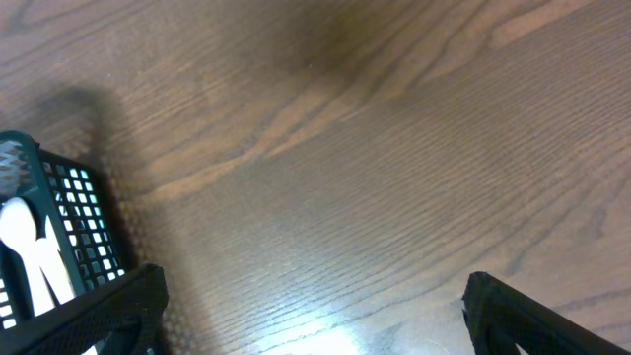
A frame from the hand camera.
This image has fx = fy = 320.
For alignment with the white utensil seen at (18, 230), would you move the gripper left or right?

left

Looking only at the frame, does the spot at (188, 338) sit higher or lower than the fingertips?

lower

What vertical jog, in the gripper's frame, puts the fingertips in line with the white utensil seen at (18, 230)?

10cm down

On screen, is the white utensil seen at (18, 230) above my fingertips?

yes

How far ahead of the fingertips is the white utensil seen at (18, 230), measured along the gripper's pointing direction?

18cm

